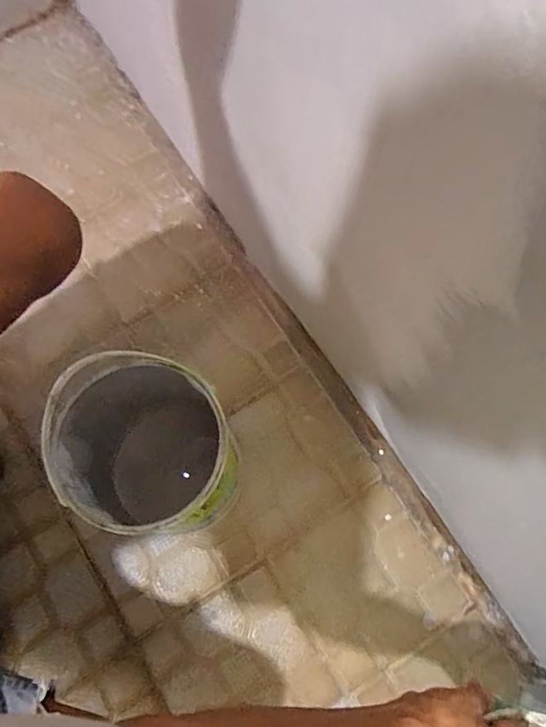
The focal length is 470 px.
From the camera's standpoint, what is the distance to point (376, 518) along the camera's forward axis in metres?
0.60

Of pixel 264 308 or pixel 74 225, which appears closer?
pixel 74 225

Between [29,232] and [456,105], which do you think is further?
[29,232]

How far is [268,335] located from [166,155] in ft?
1.24

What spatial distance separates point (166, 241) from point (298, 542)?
1.680ft

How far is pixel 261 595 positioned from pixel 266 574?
0.03m

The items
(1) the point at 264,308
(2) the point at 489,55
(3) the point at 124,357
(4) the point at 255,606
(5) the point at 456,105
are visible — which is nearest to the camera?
(2) the point at 489,55

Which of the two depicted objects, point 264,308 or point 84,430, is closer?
point 84,430

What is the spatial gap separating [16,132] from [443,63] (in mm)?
868

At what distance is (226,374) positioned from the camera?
711 mm

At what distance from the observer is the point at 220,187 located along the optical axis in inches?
30.87

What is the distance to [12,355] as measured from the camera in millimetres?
726

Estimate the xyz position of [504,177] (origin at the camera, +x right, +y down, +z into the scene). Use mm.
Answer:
(120, -92, 253)

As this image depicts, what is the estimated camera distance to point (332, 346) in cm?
66.8

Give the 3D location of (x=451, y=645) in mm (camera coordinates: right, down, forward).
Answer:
(229, 362, 540)

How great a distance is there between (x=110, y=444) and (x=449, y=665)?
1.673 ft

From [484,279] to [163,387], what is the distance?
0.44m

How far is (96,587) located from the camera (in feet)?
1.95

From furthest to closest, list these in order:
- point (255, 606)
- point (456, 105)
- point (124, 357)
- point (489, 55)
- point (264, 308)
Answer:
point (264, 308), point (255, 606), point (124, 357), point (456, 105), point (489, 55)

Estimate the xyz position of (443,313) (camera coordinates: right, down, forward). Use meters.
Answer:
(0.129, -0.034, 0.357)

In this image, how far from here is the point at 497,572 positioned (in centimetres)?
57.0

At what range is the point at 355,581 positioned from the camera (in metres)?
0.58

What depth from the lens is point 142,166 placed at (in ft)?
2.84
